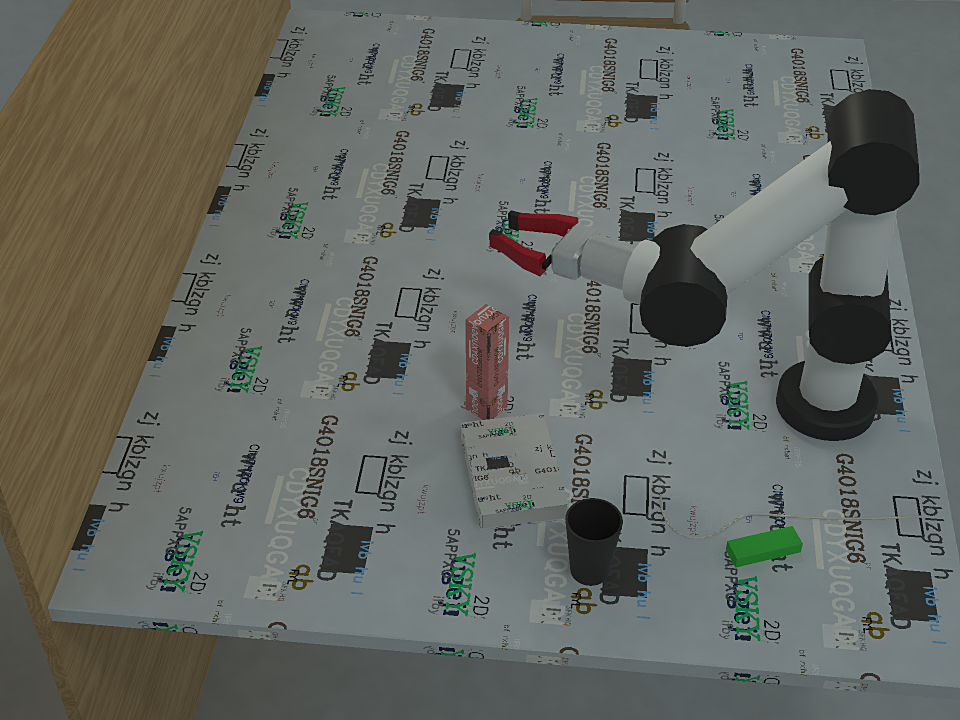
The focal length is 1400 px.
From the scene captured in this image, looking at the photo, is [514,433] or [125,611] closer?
[125,611]

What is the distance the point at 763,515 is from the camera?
6.279ft

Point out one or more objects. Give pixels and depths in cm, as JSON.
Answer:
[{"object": "box", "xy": [487, 362], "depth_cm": 196.1}]

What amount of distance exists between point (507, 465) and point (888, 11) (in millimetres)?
3066

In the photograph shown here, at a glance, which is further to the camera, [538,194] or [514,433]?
[538,194]

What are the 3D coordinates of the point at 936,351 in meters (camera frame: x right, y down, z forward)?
(1.071, -0.020, 3.286)

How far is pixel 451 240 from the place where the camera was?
235.5 cm

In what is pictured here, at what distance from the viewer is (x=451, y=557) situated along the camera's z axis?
73.29 inches

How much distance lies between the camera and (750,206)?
1.77 metres

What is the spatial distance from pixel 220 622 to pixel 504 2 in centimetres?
310.1

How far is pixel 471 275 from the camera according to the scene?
7.506 feet

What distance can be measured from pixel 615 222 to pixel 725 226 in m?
0.62

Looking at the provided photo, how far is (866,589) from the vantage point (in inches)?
71.78

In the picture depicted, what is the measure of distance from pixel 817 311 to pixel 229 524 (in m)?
0.84

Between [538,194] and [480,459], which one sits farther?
[538,194]

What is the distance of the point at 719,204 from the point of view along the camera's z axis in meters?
2.43

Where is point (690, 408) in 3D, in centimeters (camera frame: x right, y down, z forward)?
(31.0, 7.2, 206.5)

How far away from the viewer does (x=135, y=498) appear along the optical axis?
76.25 inches
